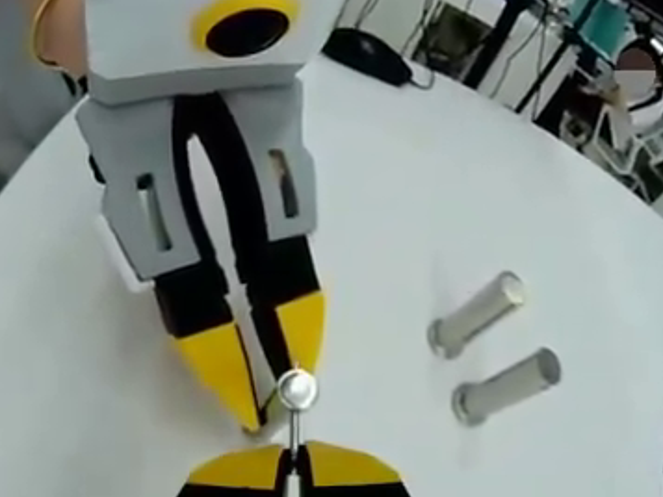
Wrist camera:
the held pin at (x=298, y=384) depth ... 11.9 centimeters
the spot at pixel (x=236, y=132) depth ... 13.1 centimeters
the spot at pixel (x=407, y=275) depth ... 24.7 centimeters
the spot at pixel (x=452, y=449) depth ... 18.6 centimeters
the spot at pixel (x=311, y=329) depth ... 14.4 centimeters
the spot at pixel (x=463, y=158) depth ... 36.3 centimeters
